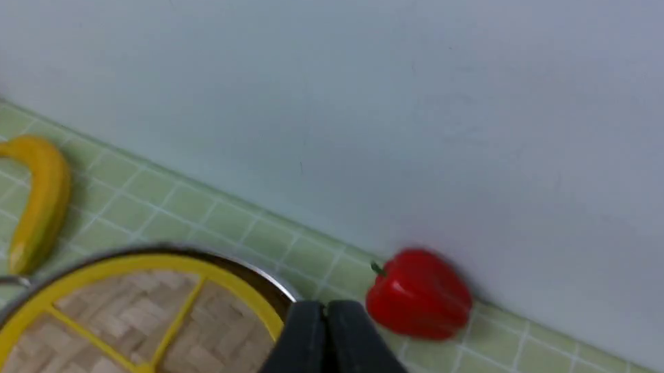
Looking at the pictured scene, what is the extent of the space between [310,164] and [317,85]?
9.7 cm

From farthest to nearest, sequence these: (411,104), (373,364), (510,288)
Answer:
(510,288)
(411,104)
(373,364)

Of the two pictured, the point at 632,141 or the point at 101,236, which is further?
the point at 101,236

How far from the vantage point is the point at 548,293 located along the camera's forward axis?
0.55 metres

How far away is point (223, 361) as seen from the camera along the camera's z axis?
0.44 m

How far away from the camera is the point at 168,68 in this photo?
0.55m

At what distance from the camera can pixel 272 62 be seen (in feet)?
1.59

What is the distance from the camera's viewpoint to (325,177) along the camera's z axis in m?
0.56

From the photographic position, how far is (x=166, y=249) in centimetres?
51.7

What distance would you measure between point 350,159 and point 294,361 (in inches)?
17.46

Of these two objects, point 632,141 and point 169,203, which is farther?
point 169,203

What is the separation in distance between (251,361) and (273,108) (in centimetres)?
20.9

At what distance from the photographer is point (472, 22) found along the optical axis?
389mm

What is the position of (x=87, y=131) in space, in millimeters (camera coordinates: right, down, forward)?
(-274, -62, 686)

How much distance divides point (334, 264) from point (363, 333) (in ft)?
1.69

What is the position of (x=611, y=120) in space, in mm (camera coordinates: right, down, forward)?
(175, -41, 400)

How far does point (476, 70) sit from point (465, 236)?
7.01 inches

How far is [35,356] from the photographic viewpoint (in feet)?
1.40

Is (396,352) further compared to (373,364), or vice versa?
(396,352)

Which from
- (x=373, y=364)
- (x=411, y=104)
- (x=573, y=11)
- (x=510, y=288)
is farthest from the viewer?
(x=510, y=288)

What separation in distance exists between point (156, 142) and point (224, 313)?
24.7cm

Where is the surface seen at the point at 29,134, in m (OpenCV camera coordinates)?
(-0.345, -0.059, 0.696)

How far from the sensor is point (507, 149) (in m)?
0.45
